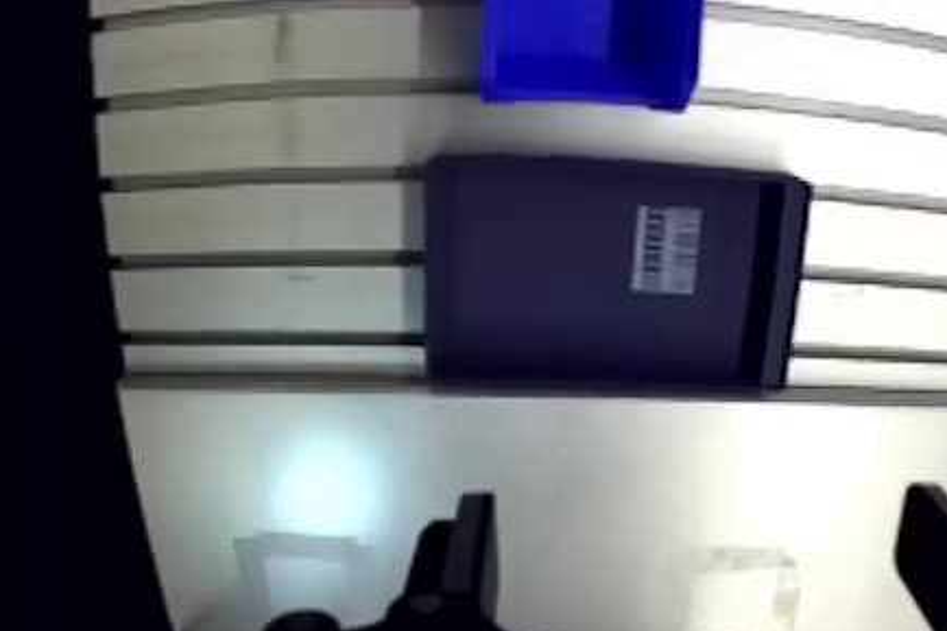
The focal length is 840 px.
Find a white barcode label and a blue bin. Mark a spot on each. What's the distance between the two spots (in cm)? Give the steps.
White barcode label: at (668, 225), depth ≈ 46.3 cm
Blue bin: at (577, 46), depth ≈ 42.3 cm
Difference across the image ≈ 10.6 cm
Depth difference = 46.3 - 42.3 = 4.0 cm
Distance = √(difference across the image² + depth difference²) = √(10.6² + 4.0²) = 11.3 cm
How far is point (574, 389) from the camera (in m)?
0.49
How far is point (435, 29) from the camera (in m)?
0.42
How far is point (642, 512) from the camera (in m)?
0.54
